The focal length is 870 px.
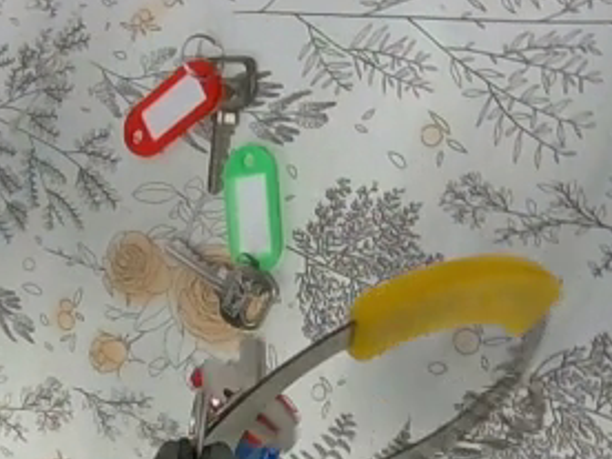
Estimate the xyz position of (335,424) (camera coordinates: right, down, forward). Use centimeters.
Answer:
(1.1, 7.2, 31.6)

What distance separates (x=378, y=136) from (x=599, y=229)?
0.08 metres

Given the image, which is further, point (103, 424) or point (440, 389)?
point (103, 424)

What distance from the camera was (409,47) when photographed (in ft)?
1.05

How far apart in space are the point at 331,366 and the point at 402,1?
13.2 cm

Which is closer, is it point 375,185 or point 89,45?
point 375,185

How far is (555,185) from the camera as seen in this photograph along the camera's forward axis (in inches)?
11.74

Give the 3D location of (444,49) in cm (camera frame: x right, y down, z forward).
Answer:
(4.6, -6.0, 31.6)

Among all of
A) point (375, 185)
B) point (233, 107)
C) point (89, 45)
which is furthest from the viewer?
point (89, 45)

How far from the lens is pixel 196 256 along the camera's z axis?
0.35 metres

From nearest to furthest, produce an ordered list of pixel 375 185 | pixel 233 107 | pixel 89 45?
pixel 375 185
pixel 233 107
pixel 89 45

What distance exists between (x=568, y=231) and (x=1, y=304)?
242 mm

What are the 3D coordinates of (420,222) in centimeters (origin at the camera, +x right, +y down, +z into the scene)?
(3.9, -0.1, 31.4)

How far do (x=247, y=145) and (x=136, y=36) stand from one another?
71 millimetres

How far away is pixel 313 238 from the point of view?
32.8 cm

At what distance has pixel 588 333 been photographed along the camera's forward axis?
290 millimetres

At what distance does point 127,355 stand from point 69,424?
0.04 metres

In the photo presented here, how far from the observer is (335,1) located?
333mm

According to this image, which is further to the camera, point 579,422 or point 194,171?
point 194,171

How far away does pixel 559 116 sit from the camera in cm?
30.0

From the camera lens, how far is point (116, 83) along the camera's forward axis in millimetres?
367

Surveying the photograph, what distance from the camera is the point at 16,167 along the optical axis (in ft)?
1.26

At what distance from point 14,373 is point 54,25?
6.08 inches
